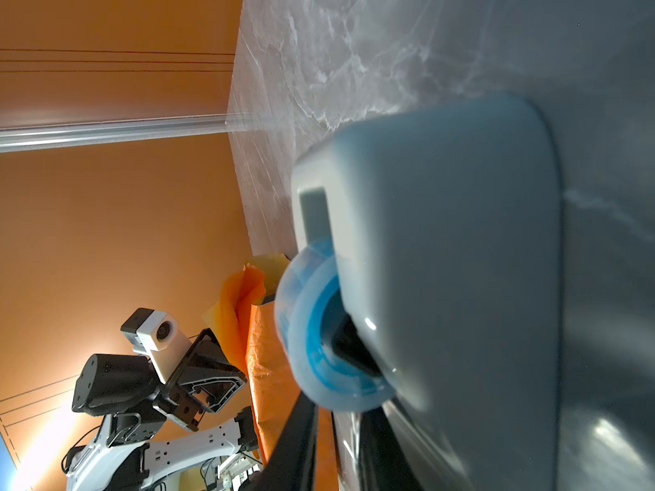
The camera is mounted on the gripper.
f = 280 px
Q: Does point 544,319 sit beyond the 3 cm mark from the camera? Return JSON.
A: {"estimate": true}
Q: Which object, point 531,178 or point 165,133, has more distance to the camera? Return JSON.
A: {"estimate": "point 165,133"}
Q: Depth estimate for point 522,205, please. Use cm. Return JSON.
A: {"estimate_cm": 5.9}
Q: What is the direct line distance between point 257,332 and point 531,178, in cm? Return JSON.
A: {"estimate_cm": 24.1}
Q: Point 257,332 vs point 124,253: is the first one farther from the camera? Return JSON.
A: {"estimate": false}
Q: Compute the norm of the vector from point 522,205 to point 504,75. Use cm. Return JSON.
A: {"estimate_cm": 3.4}
